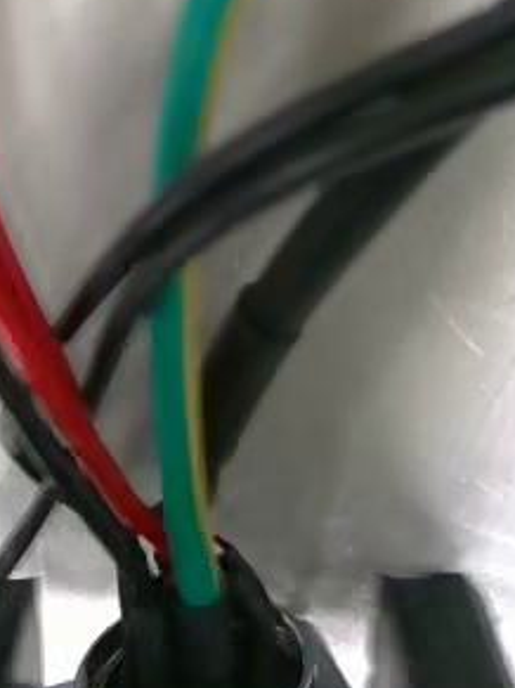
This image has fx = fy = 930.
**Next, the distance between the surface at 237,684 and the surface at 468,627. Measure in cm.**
That's roughly 2.4 cm.

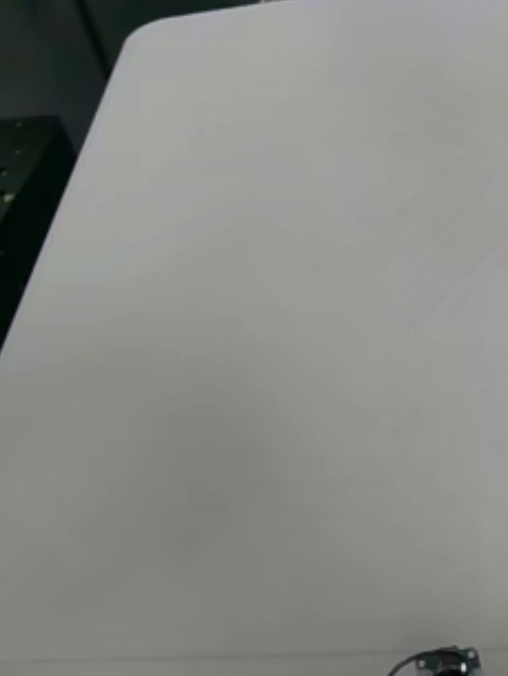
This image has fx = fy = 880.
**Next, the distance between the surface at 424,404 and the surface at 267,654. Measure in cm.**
That's roughly 21.8 cm.

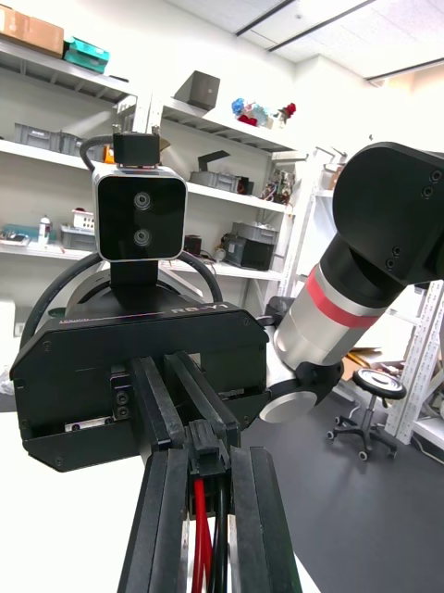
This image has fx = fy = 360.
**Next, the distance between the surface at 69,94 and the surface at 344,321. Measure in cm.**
That's roughly 279.8 cm.

